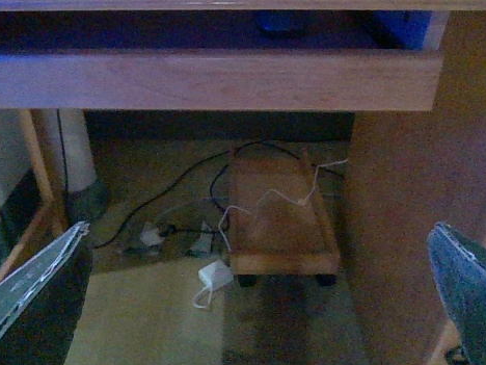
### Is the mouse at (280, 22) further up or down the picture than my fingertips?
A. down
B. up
B

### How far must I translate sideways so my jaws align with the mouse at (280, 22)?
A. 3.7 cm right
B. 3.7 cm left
A

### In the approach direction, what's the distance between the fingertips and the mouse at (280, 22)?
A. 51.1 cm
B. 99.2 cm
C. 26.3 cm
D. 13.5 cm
C

